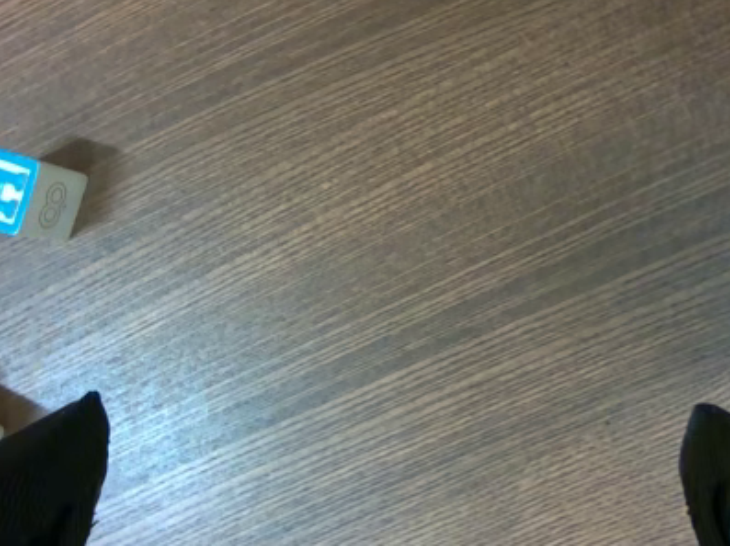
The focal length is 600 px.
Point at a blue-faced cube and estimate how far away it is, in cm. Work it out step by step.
Location: (22, 193)
Endpoints: (9, 235), (32, 159)
Size in pixels = √((32 - 9)² + (235 - 159)²) = 79 px
Real size ≈ 3.0 cm
Distance = focal length · real size / size in pixels = 600 · 3.0 / 79 = 22.8 cm
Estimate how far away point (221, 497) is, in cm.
23.4
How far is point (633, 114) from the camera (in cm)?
22.7
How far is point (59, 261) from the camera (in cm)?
25.6
